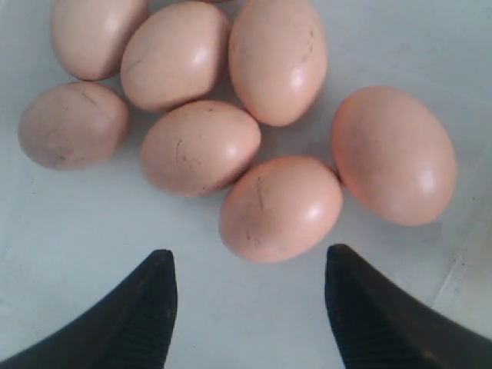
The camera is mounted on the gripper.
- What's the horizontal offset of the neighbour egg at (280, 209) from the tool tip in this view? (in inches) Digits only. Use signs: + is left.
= -0.5
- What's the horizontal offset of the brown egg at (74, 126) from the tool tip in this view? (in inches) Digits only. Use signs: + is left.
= 3.1
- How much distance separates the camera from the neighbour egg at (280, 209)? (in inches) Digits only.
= 5.8
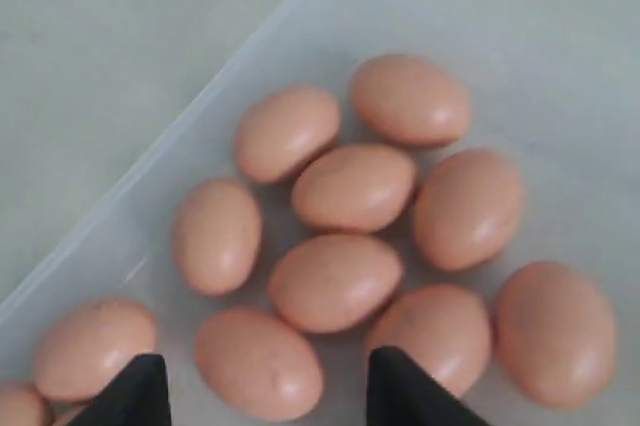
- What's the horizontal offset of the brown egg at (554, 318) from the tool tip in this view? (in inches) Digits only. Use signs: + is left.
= -4.4
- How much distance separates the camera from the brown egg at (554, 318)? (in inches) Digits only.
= 8.8
